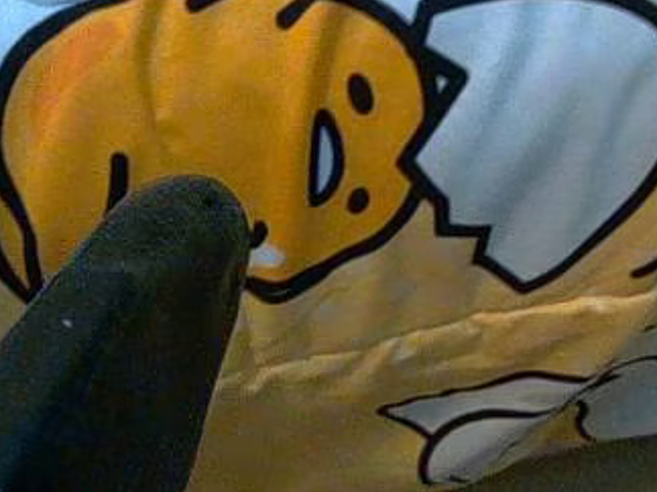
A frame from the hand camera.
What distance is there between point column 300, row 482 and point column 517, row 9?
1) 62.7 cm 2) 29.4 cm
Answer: 2)
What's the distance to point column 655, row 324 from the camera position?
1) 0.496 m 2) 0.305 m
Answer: 2)
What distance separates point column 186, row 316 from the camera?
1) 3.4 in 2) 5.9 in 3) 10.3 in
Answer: 1)
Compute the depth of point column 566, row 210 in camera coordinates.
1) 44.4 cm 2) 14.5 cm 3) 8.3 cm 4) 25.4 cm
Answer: 4)
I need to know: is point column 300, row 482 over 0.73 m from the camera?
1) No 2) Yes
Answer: 1)
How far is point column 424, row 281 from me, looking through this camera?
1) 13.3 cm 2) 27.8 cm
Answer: 2)
